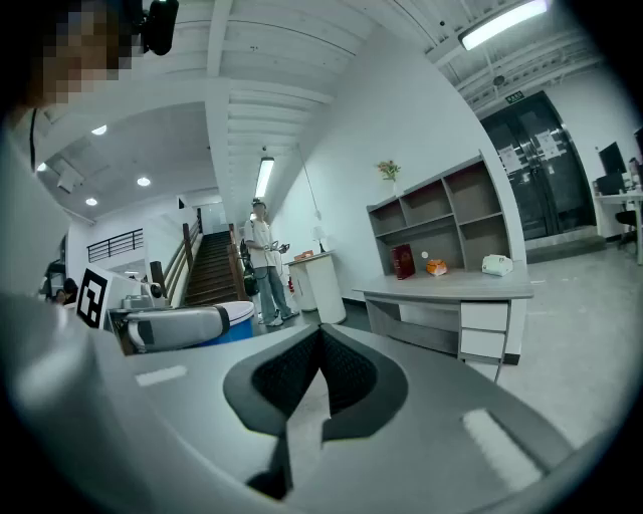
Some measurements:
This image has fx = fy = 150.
Operator: How far does the camera sit from point (278,288)?
Robot: 1993 millimeters.
Operator: How far does the camera sit from point (361,377)?
Robot: 64 millimeters.
Operator: How far does the camera sit from point (191,275)?
Robot: 3097 millimeters.
Operator: How far does the camera sit from point (287,210)?
Robot: 3086 millimeters.
